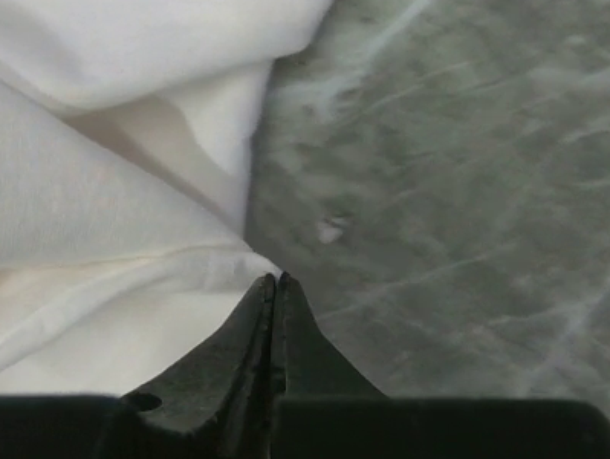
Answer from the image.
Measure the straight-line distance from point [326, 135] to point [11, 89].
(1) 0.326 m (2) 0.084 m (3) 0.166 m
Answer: (2)
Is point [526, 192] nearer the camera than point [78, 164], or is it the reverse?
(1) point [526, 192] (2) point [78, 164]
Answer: (2)
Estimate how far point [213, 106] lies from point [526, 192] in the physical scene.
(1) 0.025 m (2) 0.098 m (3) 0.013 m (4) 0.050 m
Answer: (2)
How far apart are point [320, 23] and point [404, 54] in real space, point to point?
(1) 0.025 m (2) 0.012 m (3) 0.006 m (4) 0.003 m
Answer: (1)
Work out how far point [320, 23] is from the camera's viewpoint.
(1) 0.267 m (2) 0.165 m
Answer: (2)
